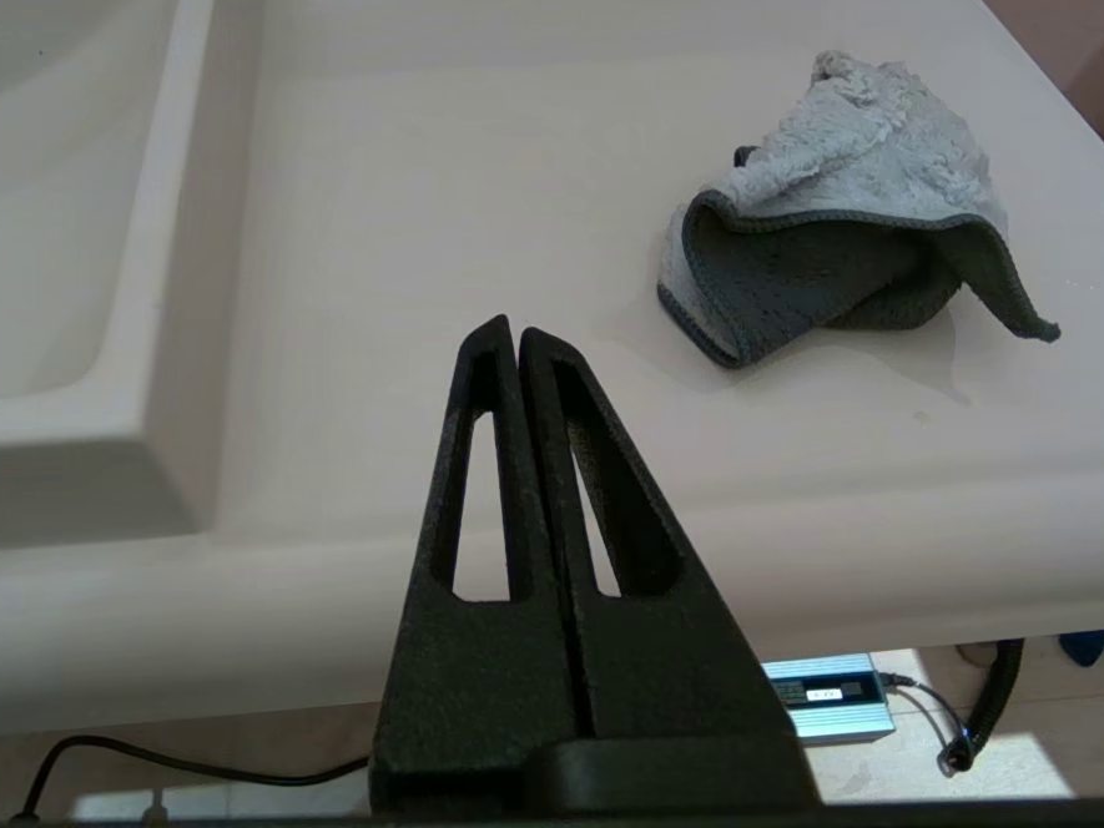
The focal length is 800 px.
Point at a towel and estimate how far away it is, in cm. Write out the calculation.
Position in the image: (841, 233)
Edges: (836, 52), (860, 328)
Size in pixels = sqrt((860 - 836)**2 + (328 - 52)**2) = 277 px
Physical size ~ 9.3 cm
Depth = focal length * physical size / size in pixels = 800 * 9.3 / 277 = 26.9 cm
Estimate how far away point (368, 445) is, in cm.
25.7
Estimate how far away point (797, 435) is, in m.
0.262
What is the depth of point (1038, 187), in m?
0.326
